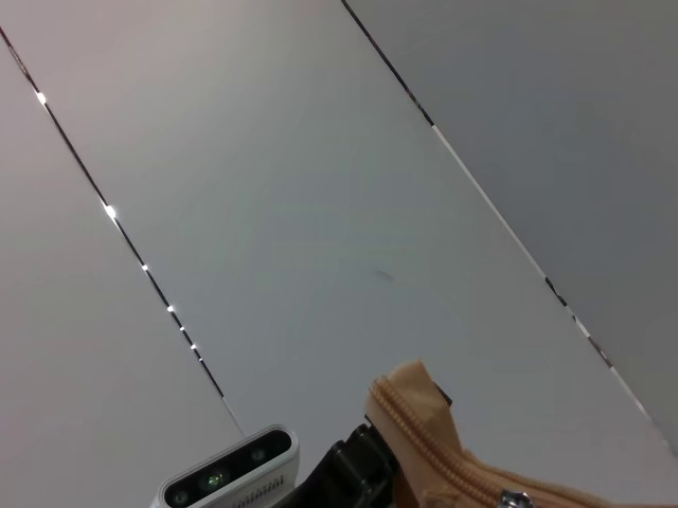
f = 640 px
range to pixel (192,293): 31 in.
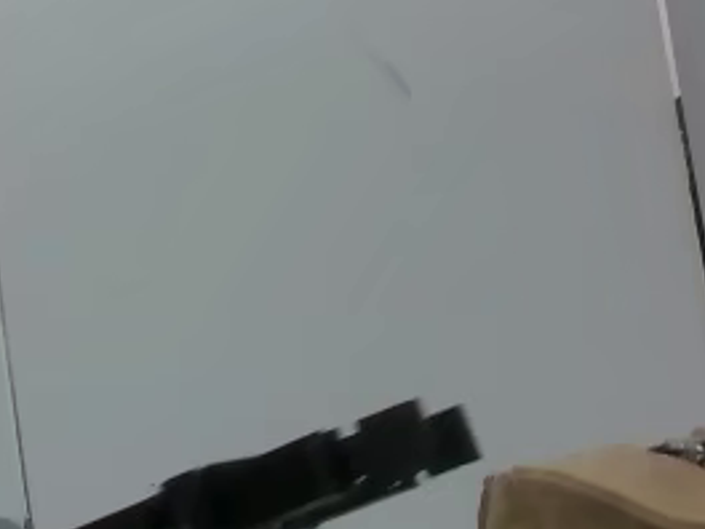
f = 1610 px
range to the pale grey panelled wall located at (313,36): 36 in.
